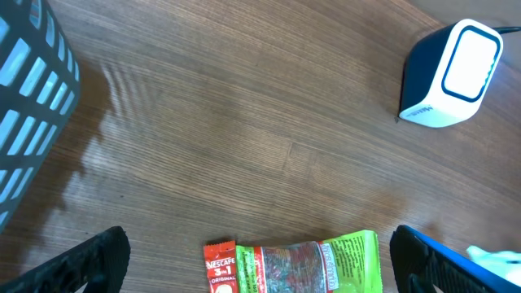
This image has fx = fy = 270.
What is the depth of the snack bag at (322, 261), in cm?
31.0
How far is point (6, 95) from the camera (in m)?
0.161
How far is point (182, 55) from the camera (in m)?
0.301
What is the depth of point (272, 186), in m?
0.317
